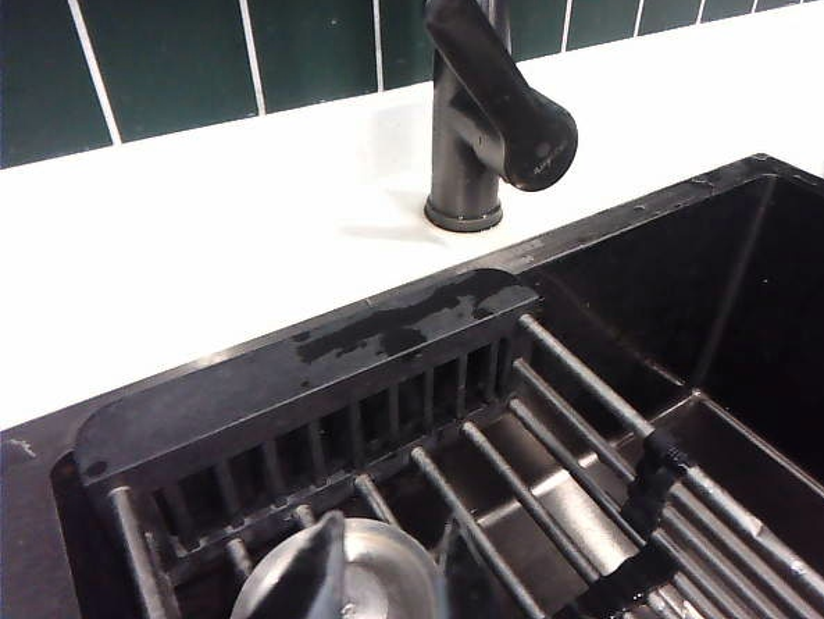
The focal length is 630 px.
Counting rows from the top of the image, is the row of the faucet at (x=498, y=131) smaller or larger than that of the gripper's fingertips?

Smaller

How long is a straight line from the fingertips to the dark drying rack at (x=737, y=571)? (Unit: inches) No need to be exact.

8 inches

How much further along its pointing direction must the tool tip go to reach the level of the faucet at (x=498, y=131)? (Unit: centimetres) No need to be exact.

23 centimetres

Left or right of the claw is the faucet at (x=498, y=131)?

Right

